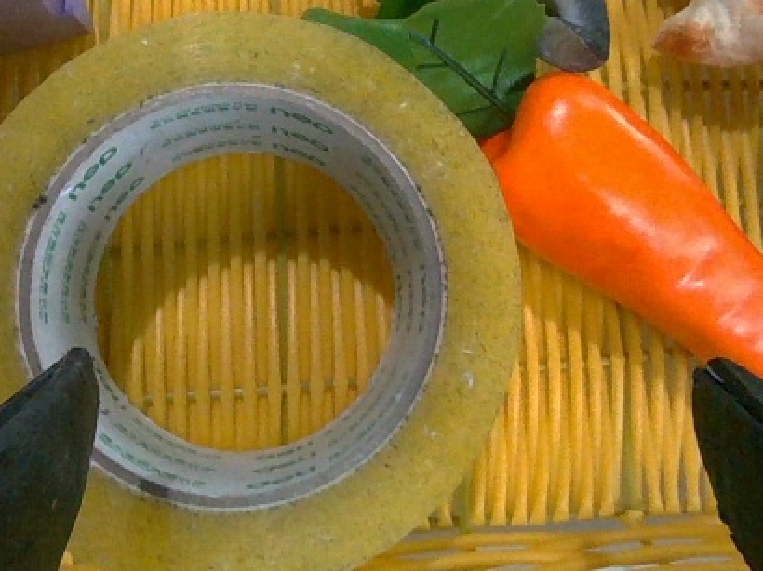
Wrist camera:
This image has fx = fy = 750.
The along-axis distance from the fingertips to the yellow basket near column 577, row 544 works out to 37 mm.
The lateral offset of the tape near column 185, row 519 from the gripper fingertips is 33 mm to the left.
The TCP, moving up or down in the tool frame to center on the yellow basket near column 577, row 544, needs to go 85 mm down.
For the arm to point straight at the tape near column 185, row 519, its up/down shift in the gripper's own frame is 42 mm down.
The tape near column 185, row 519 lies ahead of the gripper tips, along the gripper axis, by 10 mm.
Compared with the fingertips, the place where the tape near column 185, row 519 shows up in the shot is lower.
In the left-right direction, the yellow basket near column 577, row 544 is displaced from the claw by 53 mm to the right.
